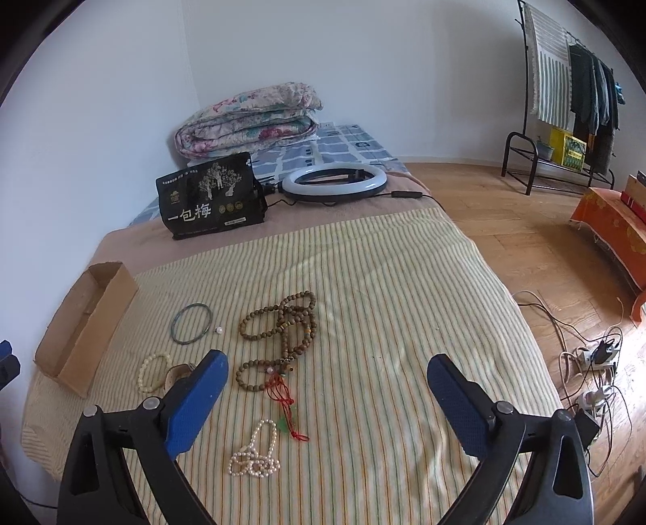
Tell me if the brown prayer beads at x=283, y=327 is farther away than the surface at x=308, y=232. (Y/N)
N
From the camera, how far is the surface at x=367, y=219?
44.5 centimeters
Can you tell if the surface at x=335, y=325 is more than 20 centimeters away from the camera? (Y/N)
Y
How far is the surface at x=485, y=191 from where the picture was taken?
123.5 centimeters
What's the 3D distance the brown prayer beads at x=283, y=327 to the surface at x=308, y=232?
20.5 centimeters
